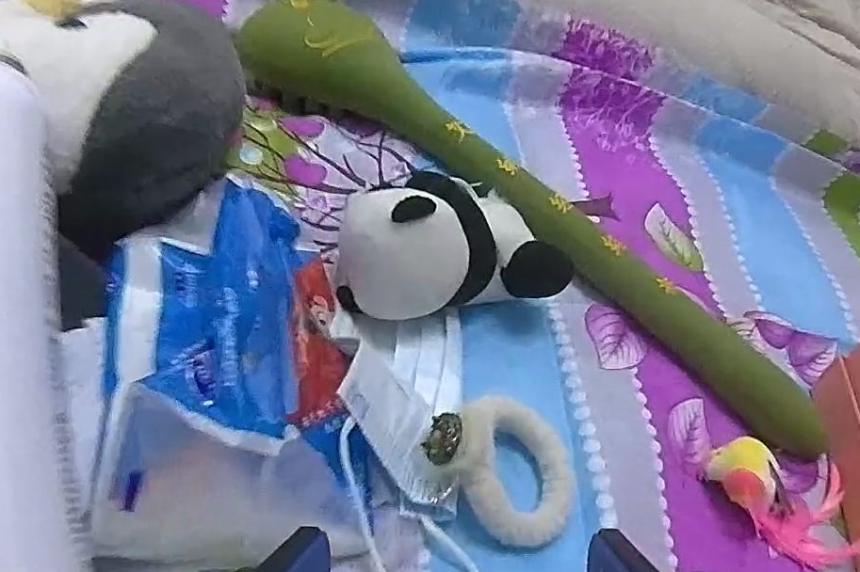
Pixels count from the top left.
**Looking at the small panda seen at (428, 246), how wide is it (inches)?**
2.5 in

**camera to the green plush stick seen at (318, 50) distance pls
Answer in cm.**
39.5 cm

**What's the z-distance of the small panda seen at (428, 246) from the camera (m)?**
0.292 m

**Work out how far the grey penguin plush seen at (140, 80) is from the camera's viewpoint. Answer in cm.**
24.9 cm

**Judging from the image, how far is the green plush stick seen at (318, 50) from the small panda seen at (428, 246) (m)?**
0.194 m

